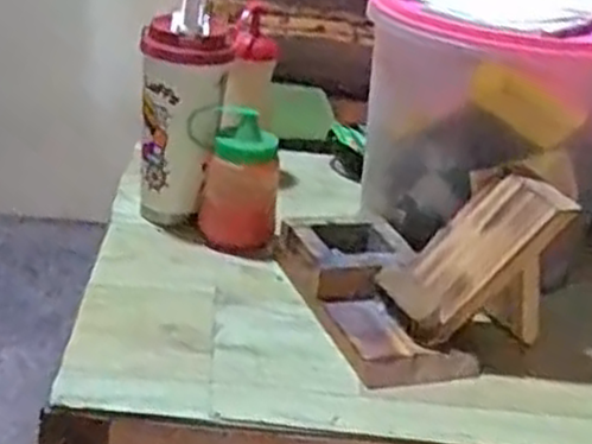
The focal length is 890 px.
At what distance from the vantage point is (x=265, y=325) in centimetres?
73.0

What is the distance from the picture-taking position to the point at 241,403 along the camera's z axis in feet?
2.09

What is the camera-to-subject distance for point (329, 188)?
3.360 feet

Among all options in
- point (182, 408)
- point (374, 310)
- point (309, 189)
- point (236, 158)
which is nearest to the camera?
point (182, 408)

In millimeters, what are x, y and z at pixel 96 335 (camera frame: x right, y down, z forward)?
(-152, 86, 673)

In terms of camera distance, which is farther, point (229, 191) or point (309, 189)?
point (309, 189)

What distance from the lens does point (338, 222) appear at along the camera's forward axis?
2.716ft

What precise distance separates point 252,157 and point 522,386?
30.7cm

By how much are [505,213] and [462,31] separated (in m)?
0.15

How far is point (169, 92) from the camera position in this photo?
31.99 inches

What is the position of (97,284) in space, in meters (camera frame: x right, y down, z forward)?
(-0.163, 0.051, 0.726)

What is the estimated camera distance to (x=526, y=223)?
27.73 inches

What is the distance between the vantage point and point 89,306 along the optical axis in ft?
2.31

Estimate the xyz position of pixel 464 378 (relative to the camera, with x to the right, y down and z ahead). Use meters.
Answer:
(0.128, 0.119, 0.696)

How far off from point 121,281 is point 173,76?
7.90 inches

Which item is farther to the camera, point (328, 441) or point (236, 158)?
point (236, 158)

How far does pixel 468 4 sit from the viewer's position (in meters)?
0.81

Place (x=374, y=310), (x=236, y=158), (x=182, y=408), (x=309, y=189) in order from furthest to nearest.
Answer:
1. (x=309, y=189)
2. (x=236, y=158)
3. (x=374, y=310)
4. (x=182, y=408)

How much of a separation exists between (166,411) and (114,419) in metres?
0.04

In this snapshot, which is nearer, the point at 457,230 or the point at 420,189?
the point at 457,230

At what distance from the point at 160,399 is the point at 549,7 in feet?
1.57

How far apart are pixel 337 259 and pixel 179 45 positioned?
9.54 inches

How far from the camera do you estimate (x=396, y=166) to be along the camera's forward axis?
845 millimetres
